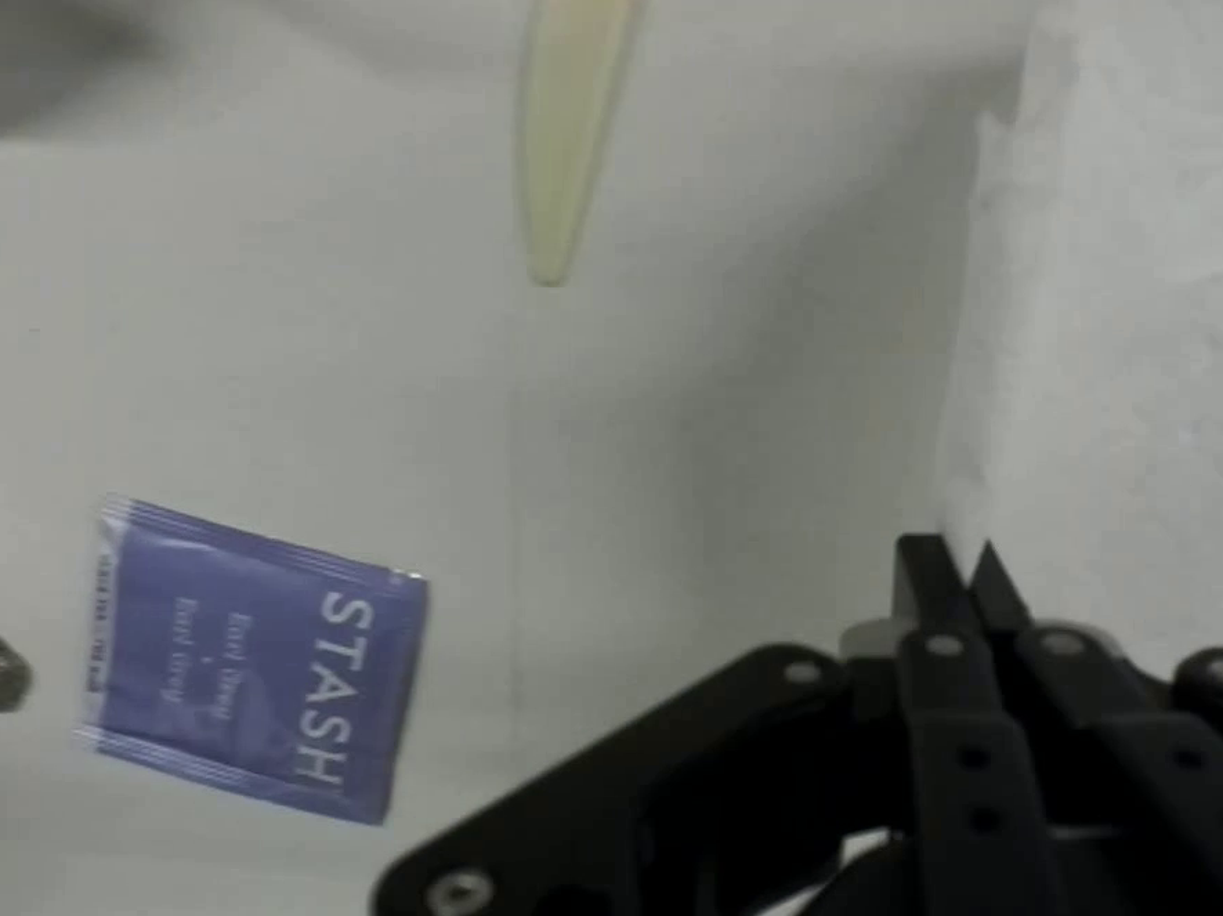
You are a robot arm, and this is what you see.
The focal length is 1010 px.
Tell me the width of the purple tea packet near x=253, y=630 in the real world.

Best guess: 0.081 m.

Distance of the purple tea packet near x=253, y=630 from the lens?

The camera is 0.240 m from the purple tea packet near x=253, y=630.

